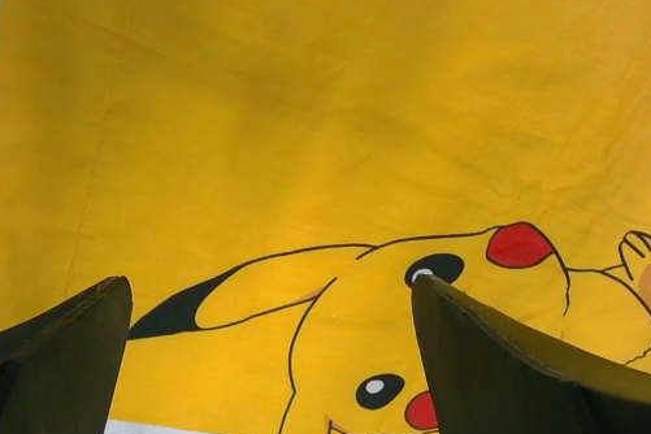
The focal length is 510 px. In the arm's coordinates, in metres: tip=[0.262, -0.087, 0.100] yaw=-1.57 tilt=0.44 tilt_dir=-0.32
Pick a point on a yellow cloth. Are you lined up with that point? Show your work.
Yellow cloth: at (231, 87)
Going straight down, the gripper lands at: (243, 183)
Error right in the image ≈ -0.004 m
Error up in the image ≈ 0.043 m
Image right, in the arm's axes = (cos(yaw), sin(yaw)) = (cos(-1.57), sin(-1.57)) = (0.001, -1.000)
Image up, in the arm's axes = (-sin(yaw), cos(yaw)) = (1.000, 0.001)
Move = error right × image right + error up × image up = -0.004 × (0.001, -1.000) + 0.043 × (1.000, 0.001) = (0.043, 0.004) m
Goal = tip + move = (0.262, -0.087) + (0.043, 0.004) = (0.305, -0.083) m
Length of the move = √(0.043² + 0.004²) = 0.043 m
Lined up (within 0.02 m)? 0.043 ≥ 0.02, so no
